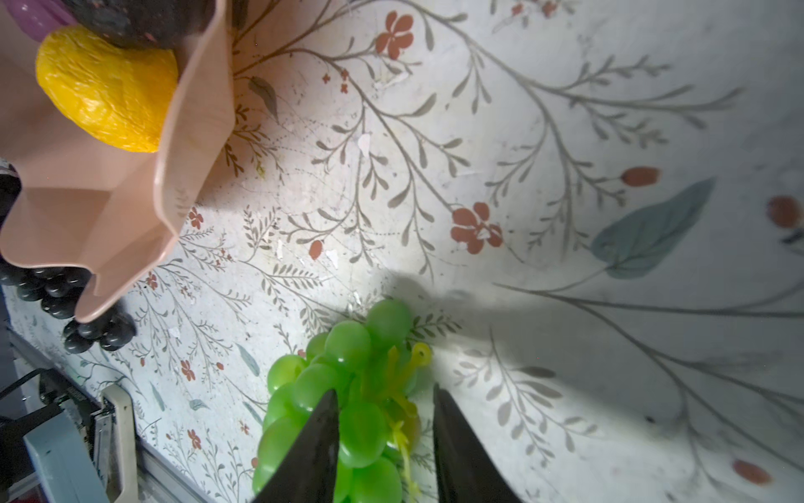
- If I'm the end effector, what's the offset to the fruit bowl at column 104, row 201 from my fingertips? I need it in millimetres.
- Left by 174 millimetres; up by 31 millimetres; forward by 108 millimetres.
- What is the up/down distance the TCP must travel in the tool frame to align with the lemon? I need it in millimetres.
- Up by 90 millimetres.
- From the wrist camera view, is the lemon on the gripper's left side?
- Yes.
